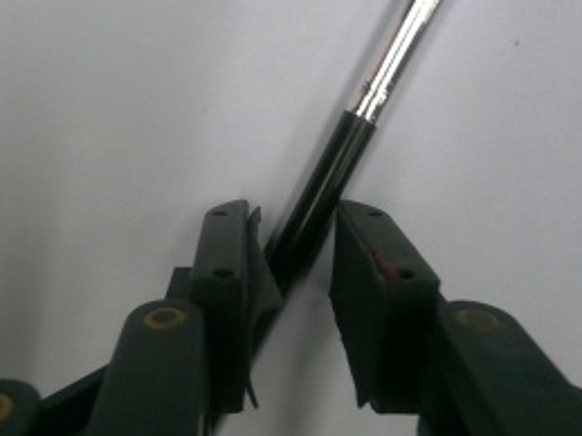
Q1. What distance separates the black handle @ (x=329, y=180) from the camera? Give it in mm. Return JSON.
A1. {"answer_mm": 103}

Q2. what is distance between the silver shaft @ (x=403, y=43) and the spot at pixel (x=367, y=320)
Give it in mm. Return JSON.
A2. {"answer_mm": 58}

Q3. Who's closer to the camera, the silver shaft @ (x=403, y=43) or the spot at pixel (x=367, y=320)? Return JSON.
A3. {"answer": "spot at pixel (x=367, y=320)"}

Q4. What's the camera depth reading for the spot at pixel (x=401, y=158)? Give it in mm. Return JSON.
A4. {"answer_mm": 106}

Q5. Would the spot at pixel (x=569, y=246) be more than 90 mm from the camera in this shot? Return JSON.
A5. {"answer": true}

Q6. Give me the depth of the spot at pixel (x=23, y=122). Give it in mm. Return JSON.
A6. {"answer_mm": 98}

